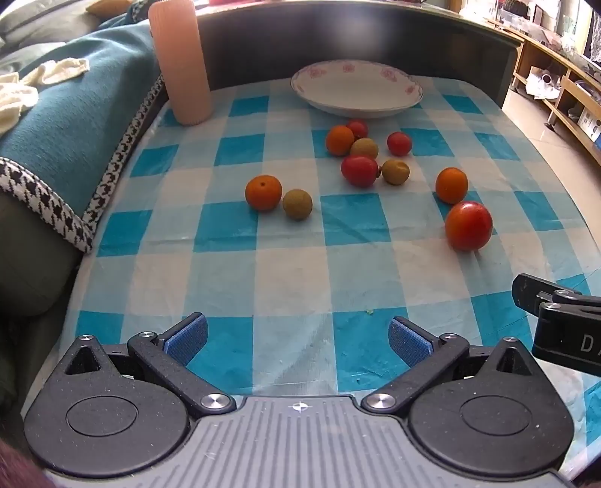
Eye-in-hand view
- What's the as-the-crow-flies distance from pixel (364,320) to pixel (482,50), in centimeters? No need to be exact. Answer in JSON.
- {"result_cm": 52}
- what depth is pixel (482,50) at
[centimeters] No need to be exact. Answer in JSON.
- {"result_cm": 32}
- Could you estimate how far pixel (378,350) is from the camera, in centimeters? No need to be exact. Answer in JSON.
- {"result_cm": 18}
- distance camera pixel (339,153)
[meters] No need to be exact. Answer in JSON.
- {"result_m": 0.28}
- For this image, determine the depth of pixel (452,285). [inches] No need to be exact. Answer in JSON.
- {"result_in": 8}
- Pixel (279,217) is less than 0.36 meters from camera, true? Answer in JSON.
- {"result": true}
